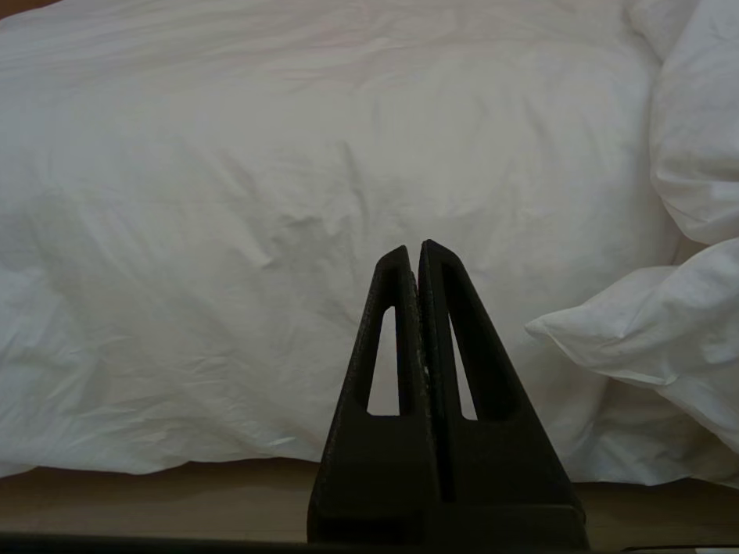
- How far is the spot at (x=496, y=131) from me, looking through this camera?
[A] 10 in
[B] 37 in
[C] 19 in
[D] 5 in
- C
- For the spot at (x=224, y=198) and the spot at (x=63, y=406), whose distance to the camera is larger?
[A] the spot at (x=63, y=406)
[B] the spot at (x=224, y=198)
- A
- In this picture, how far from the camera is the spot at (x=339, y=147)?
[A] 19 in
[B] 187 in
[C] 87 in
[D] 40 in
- A
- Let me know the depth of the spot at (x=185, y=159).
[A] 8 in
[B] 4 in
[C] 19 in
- C
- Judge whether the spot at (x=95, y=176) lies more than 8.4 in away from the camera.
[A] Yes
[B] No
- A
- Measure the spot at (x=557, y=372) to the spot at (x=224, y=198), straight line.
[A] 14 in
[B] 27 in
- A
